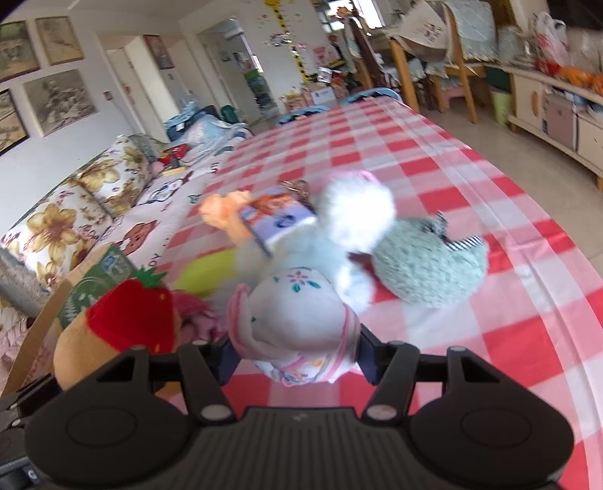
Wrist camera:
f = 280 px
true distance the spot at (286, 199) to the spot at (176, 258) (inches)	10
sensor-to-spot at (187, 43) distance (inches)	112
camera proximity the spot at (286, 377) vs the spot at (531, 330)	spot at (286, 377)
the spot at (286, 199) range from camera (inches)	10
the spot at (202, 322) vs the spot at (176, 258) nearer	spot at (202, 322)
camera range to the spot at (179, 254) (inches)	17
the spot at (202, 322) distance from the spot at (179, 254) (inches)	10
